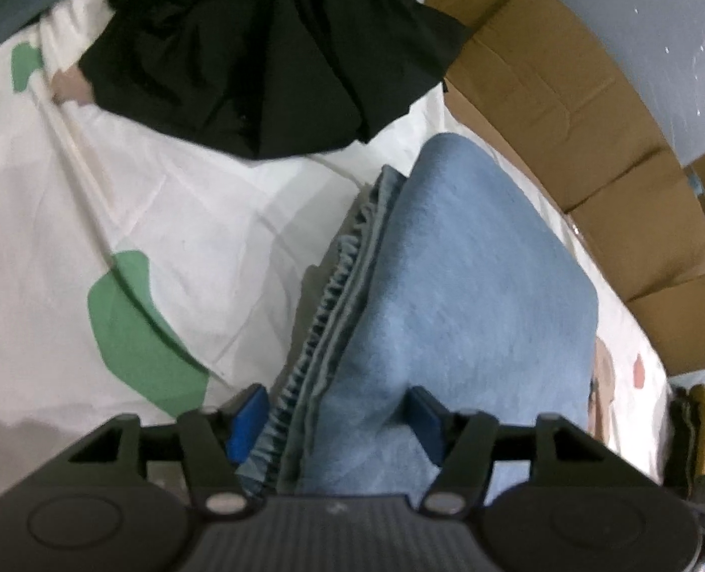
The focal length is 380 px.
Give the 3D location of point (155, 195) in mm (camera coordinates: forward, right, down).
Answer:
(165, -99, -46)

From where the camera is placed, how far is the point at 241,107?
19.4 centimetres

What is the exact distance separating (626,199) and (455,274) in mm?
468

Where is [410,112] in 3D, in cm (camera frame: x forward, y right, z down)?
(28.2, 4.9, -14.4)

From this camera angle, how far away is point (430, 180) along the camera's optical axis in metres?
0.172

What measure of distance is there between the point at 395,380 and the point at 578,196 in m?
0.509

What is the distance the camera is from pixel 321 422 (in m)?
0.120

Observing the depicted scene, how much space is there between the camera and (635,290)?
490mm

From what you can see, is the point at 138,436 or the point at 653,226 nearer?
the point at 138,436

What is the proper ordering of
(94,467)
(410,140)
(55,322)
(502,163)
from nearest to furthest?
(94,467) → (55,322) → (410,140) → (502,163)

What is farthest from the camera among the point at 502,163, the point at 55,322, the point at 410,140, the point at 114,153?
the point at 502,163

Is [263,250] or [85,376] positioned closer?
[85,376]

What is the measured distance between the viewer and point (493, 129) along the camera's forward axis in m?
0.483

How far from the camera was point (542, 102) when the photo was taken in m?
0.427

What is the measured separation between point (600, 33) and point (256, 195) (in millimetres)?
493

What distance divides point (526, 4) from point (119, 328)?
1.803 feet

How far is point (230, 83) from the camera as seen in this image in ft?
0.624

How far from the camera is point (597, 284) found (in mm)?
435

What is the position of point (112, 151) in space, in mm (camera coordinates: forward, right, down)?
(159, -128, -73)

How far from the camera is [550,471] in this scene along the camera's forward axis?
0.061 metres

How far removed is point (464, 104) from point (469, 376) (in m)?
0.445

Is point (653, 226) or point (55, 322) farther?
point (653, 226)

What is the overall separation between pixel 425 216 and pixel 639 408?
48.7cm
